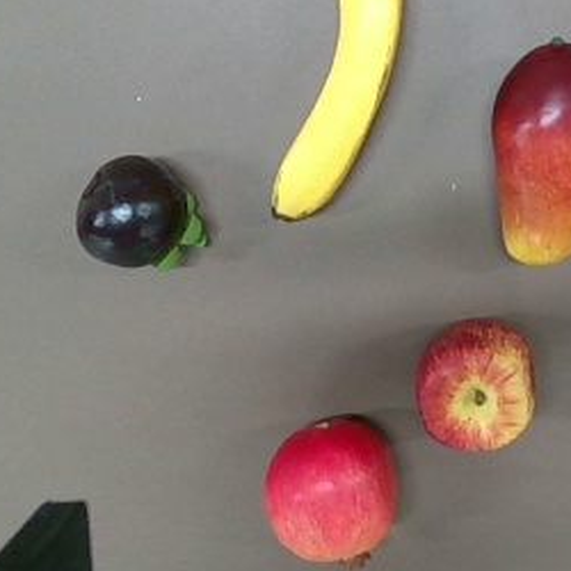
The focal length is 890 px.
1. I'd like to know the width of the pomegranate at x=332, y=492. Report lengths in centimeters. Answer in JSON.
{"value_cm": 7.7}
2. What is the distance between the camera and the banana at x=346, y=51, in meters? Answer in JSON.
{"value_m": 0.475}
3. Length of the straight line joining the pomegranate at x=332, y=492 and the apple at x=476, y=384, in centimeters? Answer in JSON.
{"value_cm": 10.2}
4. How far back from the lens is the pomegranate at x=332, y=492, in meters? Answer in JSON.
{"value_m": 0.490}
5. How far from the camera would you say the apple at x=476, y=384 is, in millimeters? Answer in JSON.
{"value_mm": 474}
